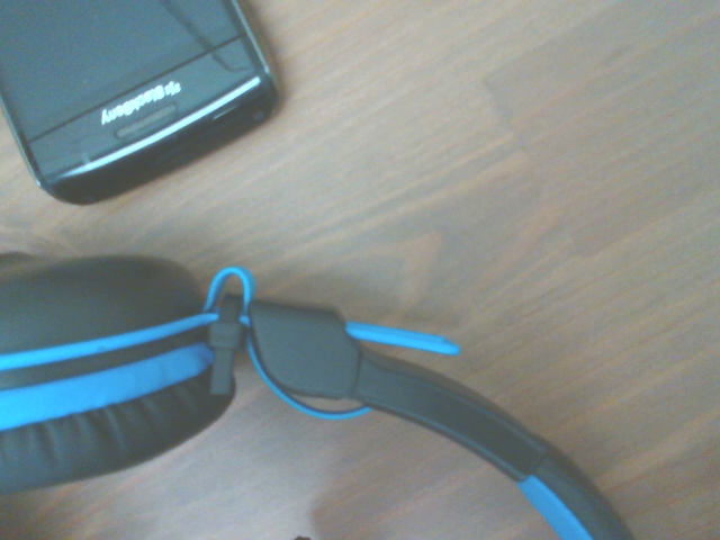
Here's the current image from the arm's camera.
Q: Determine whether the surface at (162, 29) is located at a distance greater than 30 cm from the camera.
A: no
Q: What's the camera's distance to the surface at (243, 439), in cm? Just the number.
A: 16.7
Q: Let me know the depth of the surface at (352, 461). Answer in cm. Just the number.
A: 16.5
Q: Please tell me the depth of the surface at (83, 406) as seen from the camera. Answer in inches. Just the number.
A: 4.3
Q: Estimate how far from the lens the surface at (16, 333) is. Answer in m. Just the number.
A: 0.107
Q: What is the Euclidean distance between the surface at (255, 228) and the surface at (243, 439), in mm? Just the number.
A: 52
